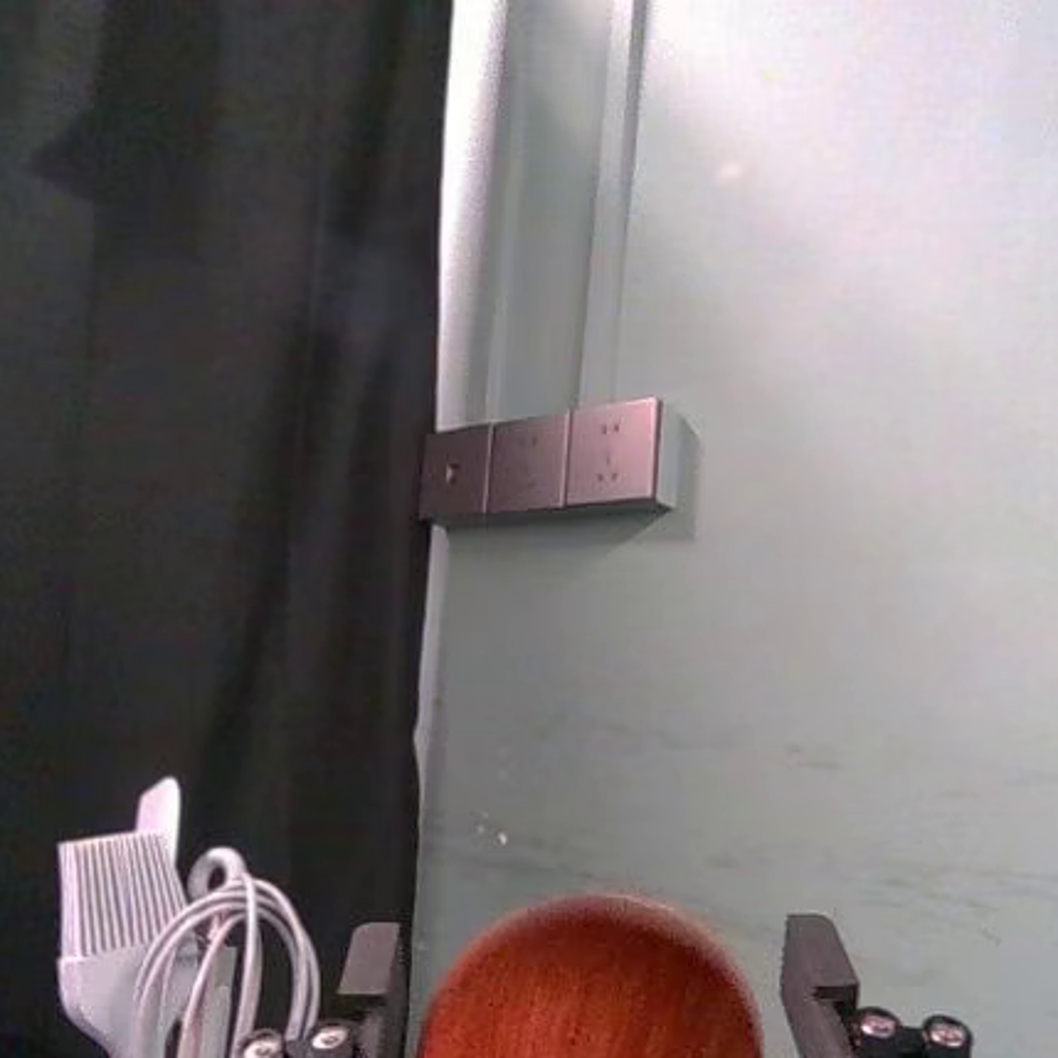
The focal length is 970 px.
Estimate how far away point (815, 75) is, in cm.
78.1
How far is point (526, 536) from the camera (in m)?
0.903
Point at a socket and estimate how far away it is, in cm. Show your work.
Location: (524, 445)
Edge pixels: (524, 511), (530, 420)
Size in pixels = sqrt((530 - 524)**2 + (511 - 420)**2) = 91 px
Physical size ~ 8.2 cm
Distance = focal length * physical size / size in pixels = 970 * 8.2 / 91 = 87.4 cm
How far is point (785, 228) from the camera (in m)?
0.781
